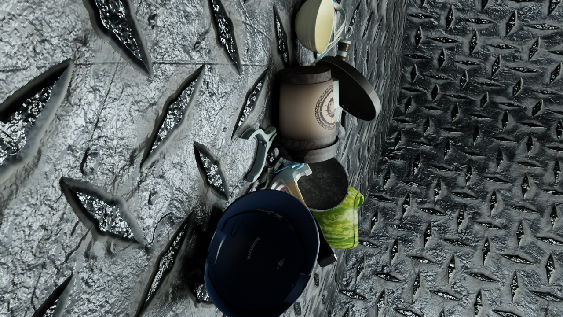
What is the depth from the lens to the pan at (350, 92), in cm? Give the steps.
Opposite edges: (333, 56), (370, 120)
Actual size across the line of sight ≈ 21.9 cm
Apparent size = √((370 − 333)² + (120 − 56)²) = 74 px
Focal length ≈ 400 px
Distance = focal length × actual size / apparent size = 400 × 21.9 / 74 = 118.4 cm
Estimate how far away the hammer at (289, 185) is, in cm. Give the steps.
Opposite edges: (277, 169), (336, 259)
Actual size across the line of sight ≈ 26.9 cm
Apparent size = √((336 − 277)² + (259 − 169)²) = 108 px
Distance = focal length × actual size / apparent size = 400 × 26.9 / 108 = 99.6 cm
